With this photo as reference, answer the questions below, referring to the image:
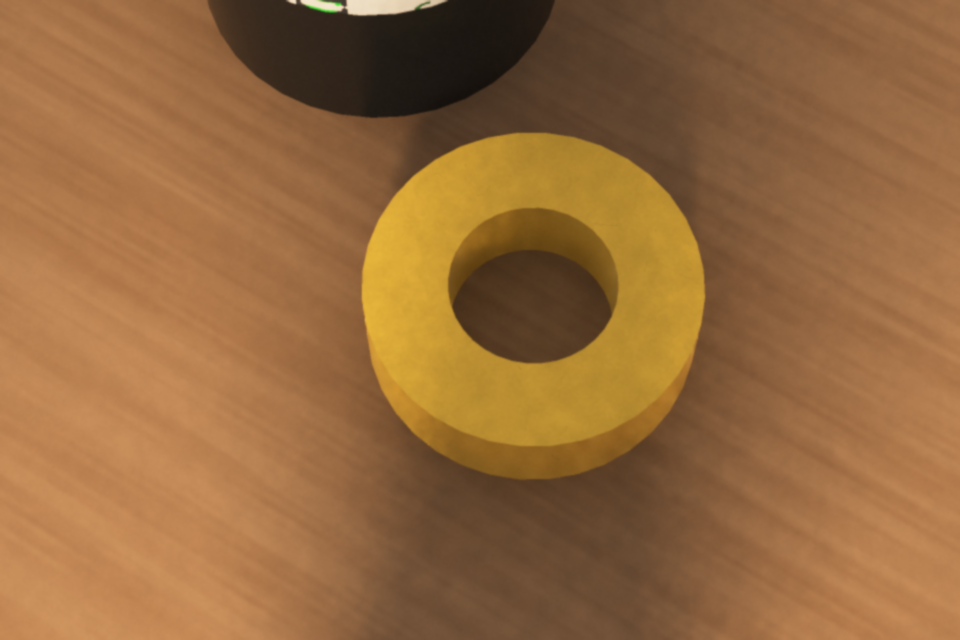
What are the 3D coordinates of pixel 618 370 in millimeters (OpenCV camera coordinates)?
(25, 9, 370)

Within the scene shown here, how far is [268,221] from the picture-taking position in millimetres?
404

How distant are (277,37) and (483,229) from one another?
0.183 ft

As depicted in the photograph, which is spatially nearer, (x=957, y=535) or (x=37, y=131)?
(x=957, y=535)

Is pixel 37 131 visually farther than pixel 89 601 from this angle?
Yes

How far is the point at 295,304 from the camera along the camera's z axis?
39.7cm

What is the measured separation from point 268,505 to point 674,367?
81 millimetres

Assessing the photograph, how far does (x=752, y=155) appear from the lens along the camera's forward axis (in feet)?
1.34

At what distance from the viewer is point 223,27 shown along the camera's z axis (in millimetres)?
414

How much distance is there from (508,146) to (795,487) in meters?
0.09

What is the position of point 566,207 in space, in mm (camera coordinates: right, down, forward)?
(16, -21, 383)

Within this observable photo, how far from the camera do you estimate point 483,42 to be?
398 mm

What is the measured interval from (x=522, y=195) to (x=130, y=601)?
0.347 ft

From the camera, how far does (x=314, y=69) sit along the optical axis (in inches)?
15.70

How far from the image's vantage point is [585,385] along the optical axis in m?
0.37

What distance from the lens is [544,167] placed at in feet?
1.27

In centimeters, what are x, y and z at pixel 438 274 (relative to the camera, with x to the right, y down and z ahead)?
(-0.8, -0.9, 37.8)

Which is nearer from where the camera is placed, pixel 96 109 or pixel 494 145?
pixel 494 145

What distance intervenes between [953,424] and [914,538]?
0.97 inches

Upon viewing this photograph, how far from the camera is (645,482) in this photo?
1.253 ft

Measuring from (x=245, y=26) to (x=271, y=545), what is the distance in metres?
0.10
